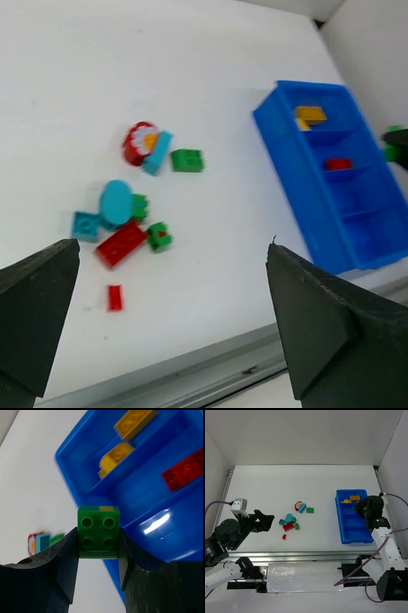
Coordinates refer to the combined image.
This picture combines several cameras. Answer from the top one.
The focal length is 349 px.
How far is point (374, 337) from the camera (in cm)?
6.5
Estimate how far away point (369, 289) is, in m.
0.619
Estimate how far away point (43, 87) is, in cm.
50.3
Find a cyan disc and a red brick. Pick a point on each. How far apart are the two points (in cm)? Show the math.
Cyan disc: at (115, 202), depth ~ 44.5 cm
Red brick: at (121, 242), depth ~ 44.1 cm
Difference in the image plane ~ 5.2 cm
Depth difference = 44.5 - 44.1 = 0.4 cm
Straight-line distance = sqrt(difference in the image plane**2 + depth difference**2) = sqrt(5.2**2 + 0.4**2) = 5.2 cm
